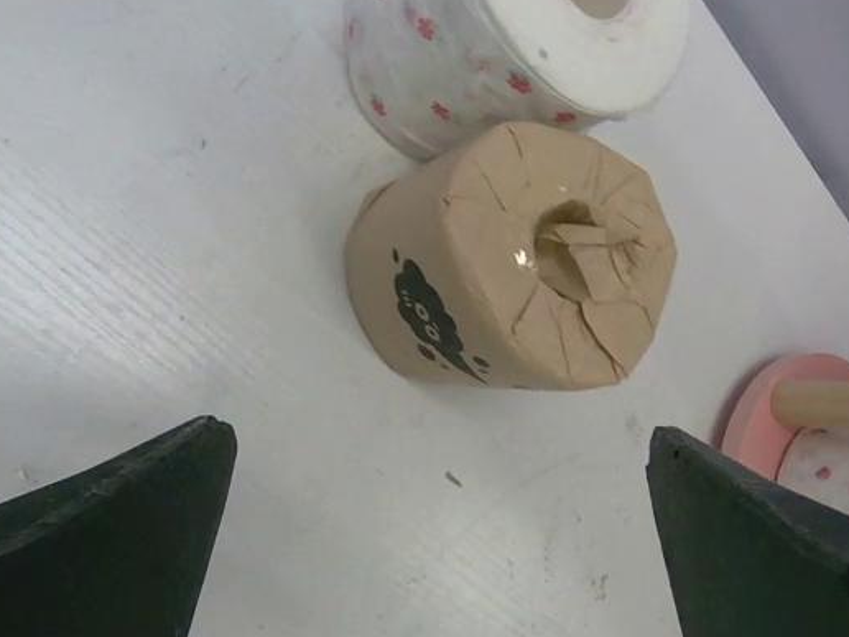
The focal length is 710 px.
Question: What lateral correction lines the TCP up with the brown roll at (510,244)? Use centimetres. Round it. Say it as you would aloud.
Answer: two centimetres right

Question: Teleop check — nudging the hand 20 centimetres forward, would it still be short of the brown roll at (510,244)?
Answer: nope

Question: What is the separation between the fingertips and the white roll at (497,38)? Use centimetres. Round it. Say it as you would aloud.
Answer: seventeen centimetres

